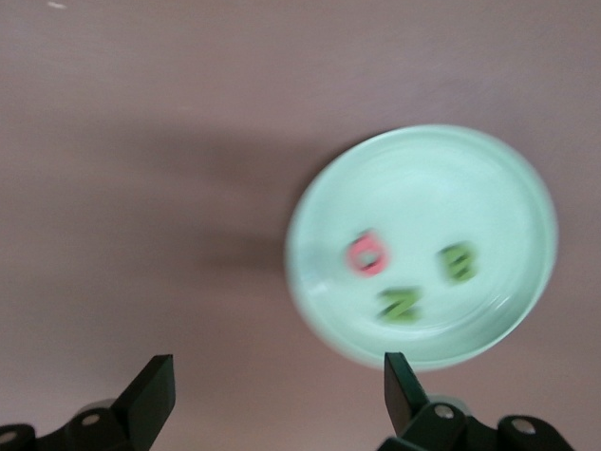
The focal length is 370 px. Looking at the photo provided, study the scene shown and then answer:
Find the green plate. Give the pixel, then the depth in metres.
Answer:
(516, 196), 0.277 metres

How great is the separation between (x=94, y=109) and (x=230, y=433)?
32.8 centimetres

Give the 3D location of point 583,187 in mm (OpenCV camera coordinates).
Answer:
(218, -29, 280)

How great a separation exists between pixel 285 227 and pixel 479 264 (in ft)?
0.536

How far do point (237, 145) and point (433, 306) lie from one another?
0.212 m

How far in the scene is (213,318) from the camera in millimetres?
337

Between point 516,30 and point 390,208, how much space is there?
15.2 cm

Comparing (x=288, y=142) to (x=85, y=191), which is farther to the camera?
(x=85, y=191)

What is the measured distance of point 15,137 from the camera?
306 mm

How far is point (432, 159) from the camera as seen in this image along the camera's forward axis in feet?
0.922

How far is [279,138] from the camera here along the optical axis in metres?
0.290

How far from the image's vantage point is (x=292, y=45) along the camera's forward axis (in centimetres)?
27.1

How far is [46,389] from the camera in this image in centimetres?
37.6

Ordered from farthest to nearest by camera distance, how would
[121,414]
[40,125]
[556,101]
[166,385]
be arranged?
[40,125], [556,101], [166,385], [121,414]

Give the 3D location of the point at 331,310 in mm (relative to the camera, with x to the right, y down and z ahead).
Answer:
(27, 72, 312)

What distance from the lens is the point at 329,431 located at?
36.0 centimetres

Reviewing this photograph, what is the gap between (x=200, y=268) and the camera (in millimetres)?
325

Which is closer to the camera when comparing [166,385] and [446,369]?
[166,385]
